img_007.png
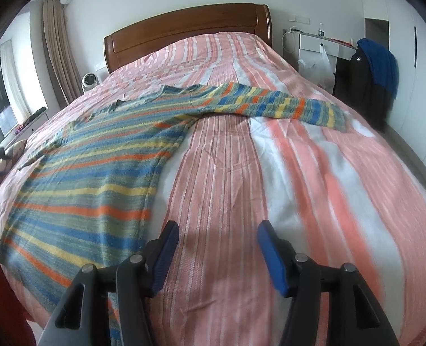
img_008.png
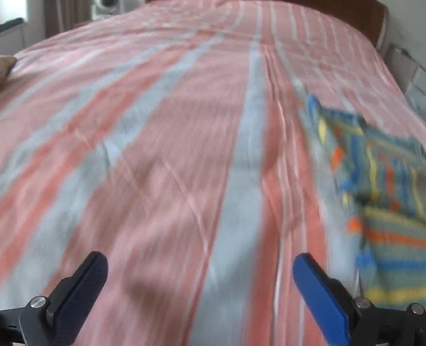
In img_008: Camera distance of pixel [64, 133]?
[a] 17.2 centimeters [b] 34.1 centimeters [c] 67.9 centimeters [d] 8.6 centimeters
a
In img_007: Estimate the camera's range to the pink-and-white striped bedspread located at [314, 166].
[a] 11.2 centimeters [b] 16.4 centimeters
b
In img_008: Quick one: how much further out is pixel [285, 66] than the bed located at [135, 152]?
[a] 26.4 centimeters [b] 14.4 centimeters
a
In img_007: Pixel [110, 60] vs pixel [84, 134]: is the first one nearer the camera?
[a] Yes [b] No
b
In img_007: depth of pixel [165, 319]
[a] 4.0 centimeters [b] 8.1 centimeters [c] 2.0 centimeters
b
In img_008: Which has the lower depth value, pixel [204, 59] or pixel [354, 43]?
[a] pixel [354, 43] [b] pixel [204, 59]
b
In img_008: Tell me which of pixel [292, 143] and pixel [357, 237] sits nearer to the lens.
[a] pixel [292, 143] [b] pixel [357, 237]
b
